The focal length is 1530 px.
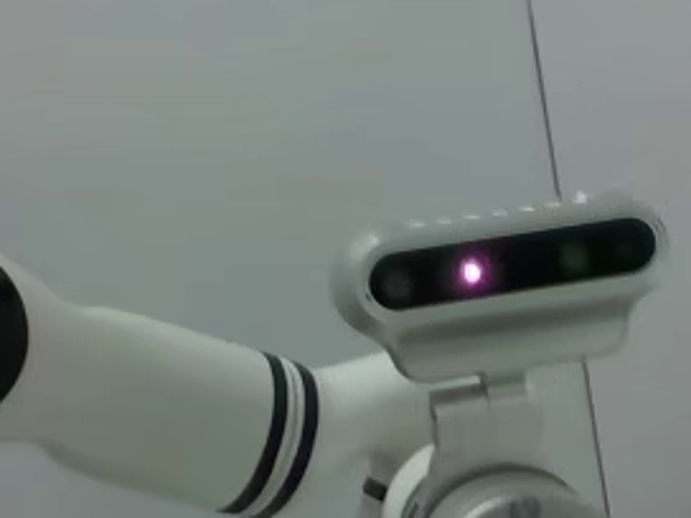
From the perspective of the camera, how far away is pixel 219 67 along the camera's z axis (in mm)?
728

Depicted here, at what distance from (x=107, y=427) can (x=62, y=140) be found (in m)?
0.279

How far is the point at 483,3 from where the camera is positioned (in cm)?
72.7

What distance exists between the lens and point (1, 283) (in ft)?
1.487

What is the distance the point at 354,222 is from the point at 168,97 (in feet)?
0.342

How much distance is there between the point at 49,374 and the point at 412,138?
304 millimetres

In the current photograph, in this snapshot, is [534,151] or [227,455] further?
[534,151]

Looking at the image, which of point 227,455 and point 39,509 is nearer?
point 227,455

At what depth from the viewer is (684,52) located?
2.383 ft

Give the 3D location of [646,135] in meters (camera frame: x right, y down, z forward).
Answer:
(0.143, -0.058, 0.726)

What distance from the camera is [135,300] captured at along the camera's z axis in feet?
2.394

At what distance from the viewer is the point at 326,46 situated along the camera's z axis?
0.727 m

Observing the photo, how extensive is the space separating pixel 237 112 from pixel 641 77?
19.1cm

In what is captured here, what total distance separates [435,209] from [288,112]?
0.083m

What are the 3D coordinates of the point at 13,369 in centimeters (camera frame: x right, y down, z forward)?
(-9.7, 3.3, 45.6)

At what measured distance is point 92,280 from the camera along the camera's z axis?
28.74 inches

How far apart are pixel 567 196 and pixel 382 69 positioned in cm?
10.6

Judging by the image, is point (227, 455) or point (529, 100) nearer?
point (227, 455)

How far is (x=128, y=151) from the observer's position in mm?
729

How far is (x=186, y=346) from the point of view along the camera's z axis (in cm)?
49.6

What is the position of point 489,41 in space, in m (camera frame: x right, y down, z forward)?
(0.068, -0.102, 0.727)
